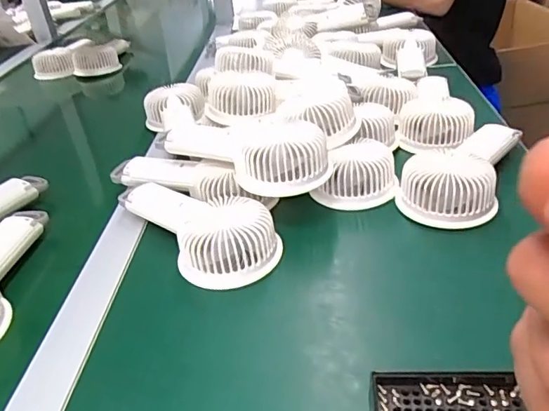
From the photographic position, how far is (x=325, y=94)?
596mm

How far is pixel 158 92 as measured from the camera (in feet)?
2.22

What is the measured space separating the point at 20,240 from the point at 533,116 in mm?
1761

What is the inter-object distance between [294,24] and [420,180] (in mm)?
523

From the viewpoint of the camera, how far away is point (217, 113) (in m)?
0.57

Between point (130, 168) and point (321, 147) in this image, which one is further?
point (130, 168)

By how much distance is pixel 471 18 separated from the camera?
119.3 centimetres

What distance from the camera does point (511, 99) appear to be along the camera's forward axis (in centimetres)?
170.7

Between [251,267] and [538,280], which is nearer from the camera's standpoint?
[538,280]

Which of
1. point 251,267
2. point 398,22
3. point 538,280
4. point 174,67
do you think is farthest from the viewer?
point 174,67

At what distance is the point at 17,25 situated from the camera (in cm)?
111.1

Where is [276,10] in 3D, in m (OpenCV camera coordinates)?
(0.004, -0.398, 1.012)

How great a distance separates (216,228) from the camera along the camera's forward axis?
1.345 feet

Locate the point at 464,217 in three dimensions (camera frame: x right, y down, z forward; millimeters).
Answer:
(166, 10, 433)

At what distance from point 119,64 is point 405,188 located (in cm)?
68.5

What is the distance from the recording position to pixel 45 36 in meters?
1.15

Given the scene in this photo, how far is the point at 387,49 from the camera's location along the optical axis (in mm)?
775

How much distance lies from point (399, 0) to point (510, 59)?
0.74 meters

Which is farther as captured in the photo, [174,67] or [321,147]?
[174,67]

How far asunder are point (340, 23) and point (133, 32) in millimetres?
1364

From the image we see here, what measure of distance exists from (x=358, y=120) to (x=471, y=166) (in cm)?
13.1

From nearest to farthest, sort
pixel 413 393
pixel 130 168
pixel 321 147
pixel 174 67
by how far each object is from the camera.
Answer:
pixel 413 393 → pixel 321 147 → pixel 130 168 → pixel 174 67

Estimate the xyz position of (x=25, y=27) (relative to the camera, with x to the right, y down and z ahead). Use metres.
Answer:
(-0.563, -0.403, 1.124)
